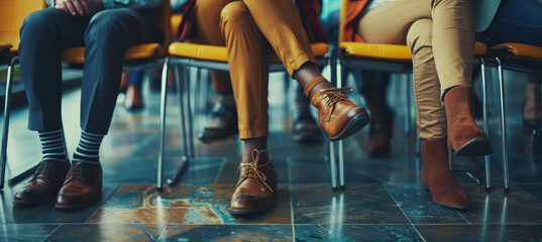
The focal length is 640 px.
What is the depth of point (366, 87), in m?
2.339
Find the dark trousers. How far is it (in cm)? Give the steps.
Location: (97, 62)
Opposite edges: (28, 117), (136, 10)
Apparent size = √((136 − 28)² + (117 − 10)²) = 152 px
True size ≈ 42.3 cm
Depth = focal length × true size / apparent size = 640 × 42.3 / 152 = 178.1 cm
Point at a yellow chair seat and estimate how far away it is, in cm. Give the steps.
Location: (222, 50)
Opposite edges: (170, 50), (327, 50)
Apparent size = 327 − 170 = 157 px
True size ≈ 45.6 cm
Depth = focal length × true size / apparent size = 640 × 45.6 / 157 = 185.9 cm
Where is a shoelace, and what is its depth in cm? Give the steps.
Location: (254, 169)
Opposite edges: (255, 179), (256, 149)
Apparent size = √((256 − 255)² + (179 − 149)²) = 30 px
True size ≈ 8.3 cm
Depth = focal length × true size / apparent size = 640 × 8.3 / 30 = 177.1 cm
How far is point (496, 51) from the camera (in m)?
1.846
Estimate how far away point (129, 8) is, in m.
1.883
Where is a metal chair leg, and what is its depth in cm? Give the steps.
Location: (503, 126)
Opposite edges: (500, 58), (507, 192)
Apparent size = √((507 − 500)² + (192 − 58)²) = 134 px
True size ≈ 38.4 cm
Depth = focal length × true size / apparent size = 640 × 38.4 / 134 = 183.4 cm
